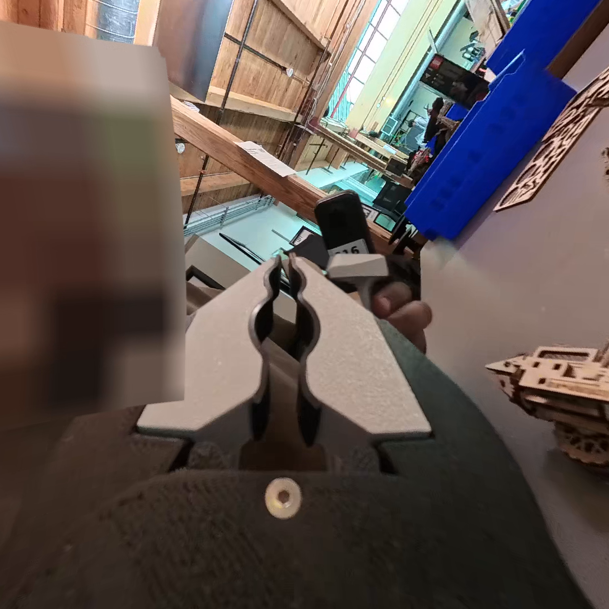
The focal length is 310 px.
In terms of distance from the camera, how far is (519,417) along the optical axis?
0.211 m

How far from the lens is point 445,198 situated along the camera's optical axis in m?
0.555

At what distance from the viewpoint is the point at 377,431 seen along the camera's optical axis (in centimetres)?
6.7

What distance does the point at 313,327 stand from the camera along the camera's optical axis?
0.316 ft

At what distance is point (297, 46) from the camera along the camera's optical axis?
15.476ft

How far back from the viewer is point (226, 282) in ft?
10.699

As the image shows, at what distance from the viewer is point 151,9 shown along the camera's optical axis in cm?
190.6

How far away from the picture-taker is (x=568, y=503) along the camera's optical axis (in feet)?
0.515

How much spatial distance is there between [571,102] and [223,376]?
2.072 ft

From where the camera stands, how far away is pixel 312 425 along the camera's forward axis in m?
0.078

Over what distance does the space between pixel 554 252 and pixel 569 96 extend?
359 mm

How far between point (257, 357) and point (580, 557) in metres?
0.165

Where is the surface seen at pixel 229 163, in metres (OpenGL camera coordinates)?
(-0.537, 1.008, -2.081)

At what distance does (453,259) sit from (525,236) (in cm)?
17.5

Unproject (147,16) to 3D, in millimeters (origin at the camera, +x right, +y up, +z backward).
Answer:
(-1082, 1983, -1919)

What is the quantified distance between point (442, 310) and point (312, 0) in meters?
5.963

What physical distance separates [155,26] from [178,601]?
296.6 centimetres

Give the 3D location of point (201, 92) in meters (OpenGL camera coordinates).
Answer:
(-0.780, 1.600, -2.158)
